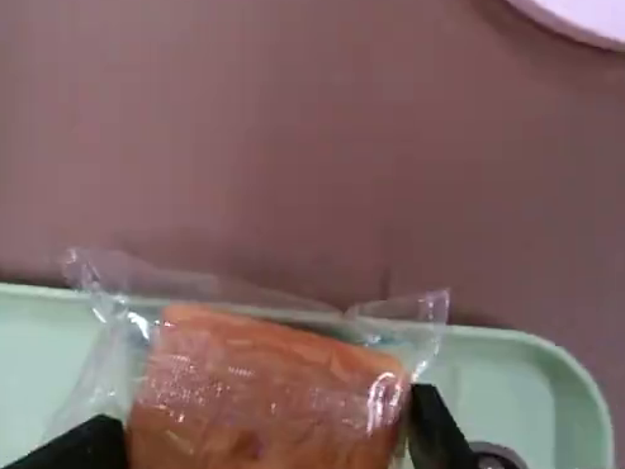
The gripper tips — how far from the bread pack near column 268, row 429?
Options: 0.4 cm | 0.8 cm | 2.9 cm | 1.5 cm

2.9 cm

